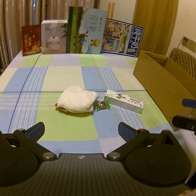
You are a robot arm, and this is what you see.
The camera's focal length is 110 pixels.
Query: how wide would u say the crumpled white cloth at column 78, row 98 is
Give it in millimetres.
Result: 87
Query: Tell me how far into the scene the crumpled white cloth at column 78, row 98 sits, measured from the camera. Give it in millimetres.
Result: 281
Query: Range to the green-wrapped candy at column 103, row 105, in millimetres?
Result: 315
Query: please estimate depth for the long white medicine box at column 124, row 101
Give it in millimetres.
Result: 320
